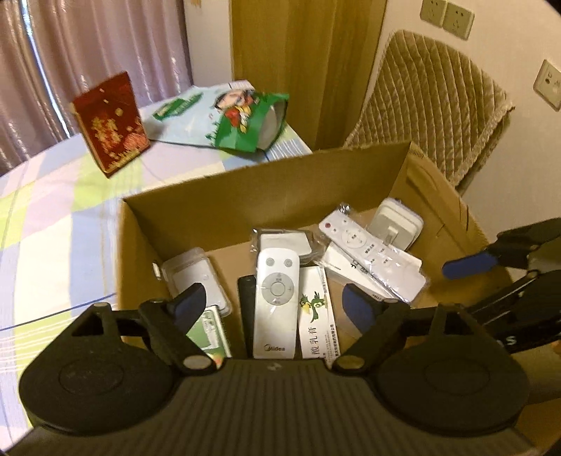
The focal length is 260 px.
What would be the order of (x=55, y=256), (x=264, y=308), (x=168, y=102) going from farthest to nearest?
1. (x=168, y=102)
2. (x=55, y=256)
3. (x=264, y=308)

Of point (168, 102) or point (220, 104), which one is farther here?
point (168, 102)

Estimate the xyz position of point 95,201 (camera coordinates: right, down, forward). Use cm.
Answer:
(-30.6, -3.9, 37.1)

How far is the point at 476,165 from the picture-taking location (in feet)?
1.73

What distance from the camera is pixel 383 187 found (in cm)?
33.1

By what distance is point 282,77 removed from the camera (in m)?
0.67

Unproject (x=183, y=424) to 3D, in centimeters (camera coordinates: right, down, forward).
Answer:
(-1.8, 4.0, 3.9)

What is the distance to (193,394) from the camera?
48mm

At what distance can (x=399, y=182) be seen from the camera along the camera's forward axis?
317mm

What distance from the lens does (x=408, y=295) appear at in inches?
9.78

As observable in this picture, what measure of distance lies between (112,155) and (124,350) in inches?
17.03

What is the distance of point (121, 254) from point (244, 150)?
0.878 ft

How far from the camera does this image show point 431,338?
6.4cm

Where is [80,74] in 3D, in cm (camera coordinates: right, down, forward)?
(-102.2, -78.4, 91.7)

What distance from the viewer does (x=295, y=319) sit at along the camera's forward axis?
241 mm

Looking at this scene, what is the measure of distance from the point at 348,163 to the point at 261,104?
0.21 meters

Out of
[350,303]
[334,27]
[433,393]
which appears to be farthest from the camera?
[334,27]

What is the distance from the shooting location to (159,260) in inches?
11.57

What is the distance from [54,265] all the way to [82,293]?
88 mm

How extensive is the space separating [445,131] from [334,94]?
404 mm

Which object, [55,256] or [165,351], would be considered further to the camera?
[55,256]

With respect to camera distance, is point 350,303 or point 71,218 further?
point 71,218

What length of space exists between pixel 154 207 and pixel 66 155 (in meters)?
0.43
